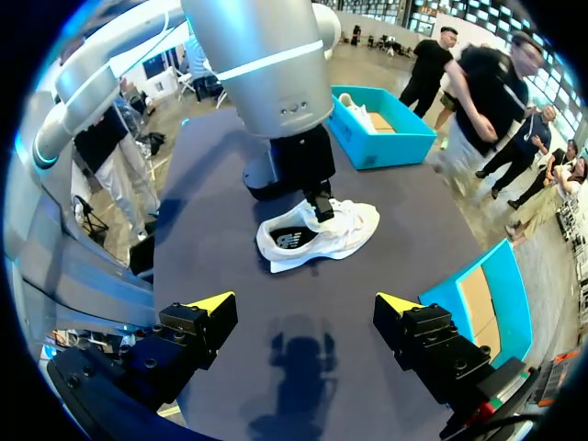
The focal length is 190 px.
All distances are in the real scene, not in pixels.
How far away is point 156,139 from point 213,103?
3.721ft

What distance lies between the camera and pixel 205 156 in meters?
0.597

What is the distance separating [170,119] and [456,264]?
3716mm

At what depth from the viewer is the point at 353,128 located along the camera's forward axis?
0.518 m

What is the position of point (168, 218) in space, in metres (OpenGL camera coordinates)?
(-0.412, 0.023, -0.473)

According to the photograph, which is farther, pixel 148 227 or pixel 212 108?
pixel 212 108

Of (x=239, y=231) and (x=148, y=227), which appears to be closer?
(x=239, y=231)

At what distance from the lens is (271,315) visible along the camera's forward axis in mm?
371

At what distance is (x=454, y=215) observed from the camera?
1.685 ft

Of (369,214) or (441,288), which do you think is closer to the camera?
(441,288)

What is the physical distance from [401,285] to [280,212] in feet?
1.153

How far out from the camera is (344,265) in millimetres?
431

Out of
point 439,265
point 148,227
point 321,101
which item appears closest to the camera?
point 321,101

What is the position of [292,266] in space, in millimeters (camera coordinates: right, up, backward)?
(-30, -90, -418)

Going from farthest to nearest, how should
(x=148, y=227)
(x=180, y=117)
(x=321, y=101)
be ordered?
(x=180, y=117), (x=148, y=227), (x=321, y=101)

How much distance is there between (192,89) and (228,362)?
14.308 ft

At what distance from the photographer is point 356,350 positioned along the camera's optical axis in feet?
1.107

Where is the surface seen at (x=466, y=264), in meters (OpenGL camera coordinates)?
(0.486, -0.117, -0.432)

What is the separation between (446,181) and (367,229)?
1.982m

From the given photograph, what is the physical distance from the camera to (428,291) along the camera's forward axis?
360 millimetres

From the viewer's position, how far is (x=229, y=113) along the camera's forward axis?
29.59 inches

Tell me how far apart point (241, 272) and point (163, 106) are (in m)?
4.460

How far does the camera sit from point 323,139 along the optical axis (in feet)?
0.637
